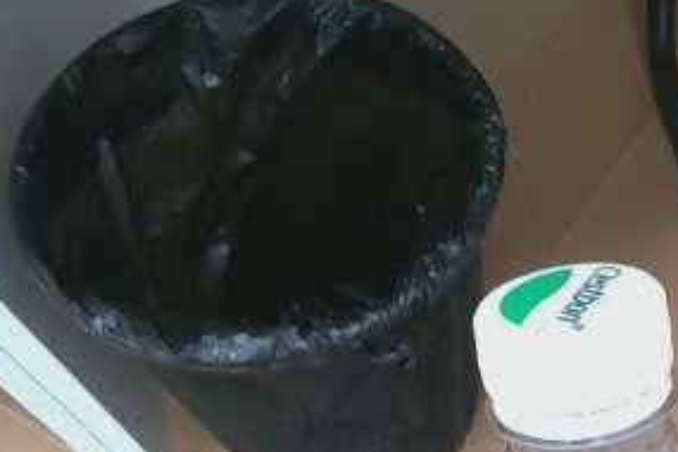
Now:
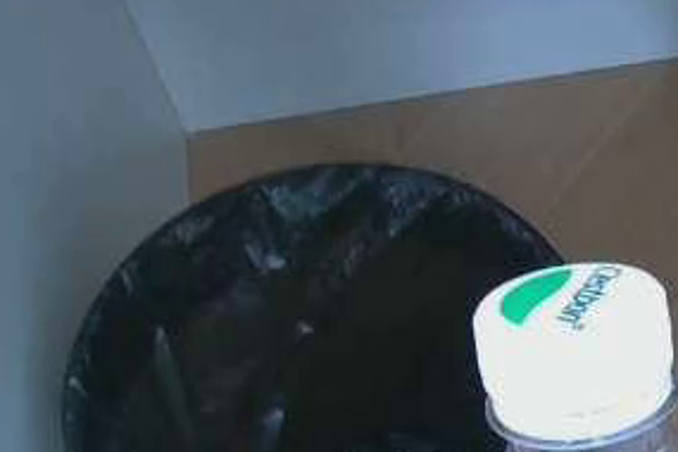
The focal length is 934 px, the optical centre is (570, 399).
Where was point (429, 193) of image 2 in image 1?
[354, 13]
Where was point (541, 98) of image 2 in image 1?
out of view
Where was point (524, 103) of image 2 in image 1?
out of view
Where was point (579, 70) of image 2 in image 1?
out of view
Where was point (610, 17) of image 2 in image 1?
out of view
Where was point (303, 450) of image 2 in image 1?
[250, 291]
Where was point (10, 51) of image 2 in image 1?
out of view
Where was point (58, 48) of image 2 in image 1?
out of view
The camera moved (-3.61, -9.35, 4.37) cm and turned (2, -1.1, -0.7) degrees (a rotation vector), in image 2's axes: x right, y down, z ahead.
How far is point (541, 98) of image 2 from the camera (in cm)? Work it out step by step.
Same point in image 1: out of view, so can't triangulate
Depth ≈ 89.2 cm
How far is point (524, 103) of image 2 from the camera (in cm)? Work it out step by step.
Same point in image 1: out of view, so can't triangulate
Depth ≈ 88.8 cm
